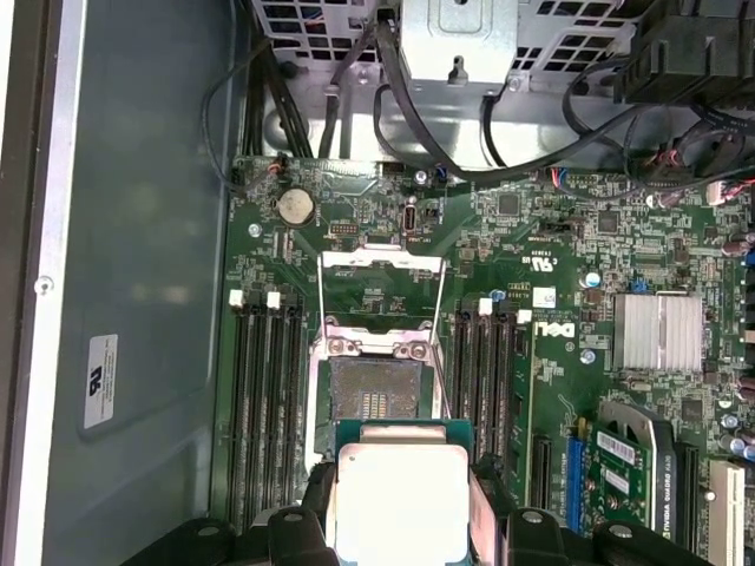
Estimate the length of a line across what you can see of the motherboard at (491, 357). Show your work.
Real size: about 29.9 cm
Edges: (219, 337), (737, 376)
Size in the image = sqrt((737 - 219)^2 + (376 - 337)^2) = 519 px
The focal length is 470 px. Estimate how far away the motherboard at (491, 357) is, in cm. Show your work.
Distance = focal length * real size / size in the image = 470 * 29.9 / 519 = 27.1 cm
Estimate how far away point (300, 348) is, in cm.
26.7
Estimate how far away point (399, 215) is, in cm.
27.2
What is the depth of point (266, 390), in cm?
26.6
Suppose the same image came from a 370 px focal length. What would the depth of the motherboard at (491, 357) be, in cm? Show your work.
Distance = focal length * real size / size in the image = 370 * 29.9 / 519 = 21.3 cm
